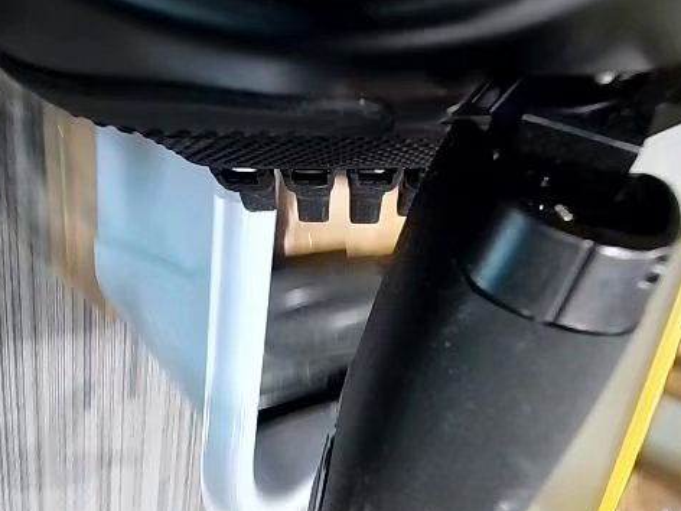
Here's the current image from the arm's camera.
Operator: Camera distance of point (107,477)? Roughly is fine. Spell it out.
Robot: Six hundred eighty-eight millimetres
Operator: What's the z-distance of point (208,334) from the camera? Roughly is fine. Spell it out.
Robot: Two hundred forty-nine millimetres
Operator: I'd like to know how much farther point (16,159) is than point (245,279) from where the camera is. Roughly is fine. Spell it out.
Robot: Two hundred fifty-seven millimetres
Operator: Please tell me the depth of point (6,165) as seen from the camera. Roughly is fine. Spell it out.
Robot: Four hundred ninety-three millimetres
Operator: Is point (550,469) nearer than 46 millimetres to the camera or not? Answer yes or no.
Robot: No
Operator: How far apart are point (107,477) and point (245,279) in real space, point to point? Roughly is fine. Spell it out.
Robot: Six hundred thirty-one millimetres
Operator: I want to know how far point (28,289) is from the camera. Roughly is fine. Spell it out.
Robot: Five hundred forty-three millimetres
Operator: Point (550,469) from point (16,159), distance? Roughly is fine. Spell it out.
Robot: Six hundred millimetres
